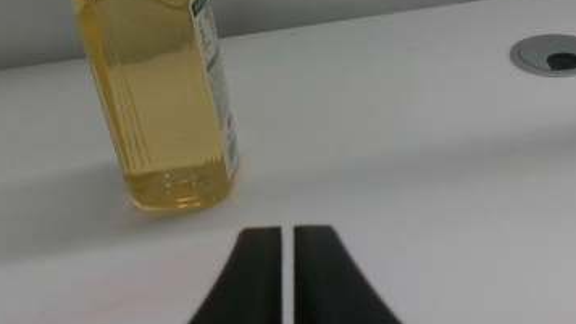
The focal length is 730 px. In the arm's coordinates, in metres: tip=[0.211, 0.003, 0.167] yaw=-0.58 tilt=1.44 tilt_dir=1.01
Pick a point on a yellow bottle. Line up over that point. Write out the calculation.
Yellow bottle: at (152, 37)
Where the gripper would land: below the picture
Offset right in the picture ≈ -0.063 m
Offset up in the picture ≈ 0.211 m
Picture right, in the arm's axes = (cos(yaw), sin(yaw)) = (cos(-0.58), sin(-0.58)) = (0.836, -0.548)
Picture up, in the arm's axes = (-sin(yaw), cos(yaw)) = (0.548, 0.836)
Move = offset right * picture right + offset up * picture up = -0.063 * (0.836, -0.548) + 0.211 * (0.548, 0.836) = (0.063, 0.211) m
Target = tip + move = (0.211, 0.003) + (0.063, 0.211) = (0.274, 0.214) m
Distance to move = sqrt(0.063^2 + 0.211^2) = 0.220 m
Lined up to begin with (within 0.02 m)? 0.220 >= 0.02, so no
